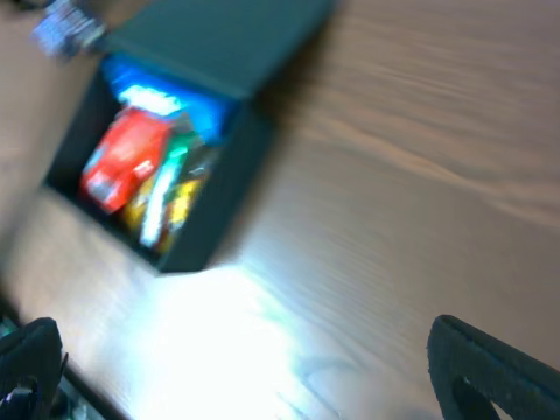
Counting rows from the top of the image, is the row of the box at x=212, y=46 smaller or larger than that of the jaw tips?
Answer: smaller
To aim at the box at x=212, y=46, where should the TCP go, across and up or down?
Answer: 1.1 in to the left, then 2.4 in up
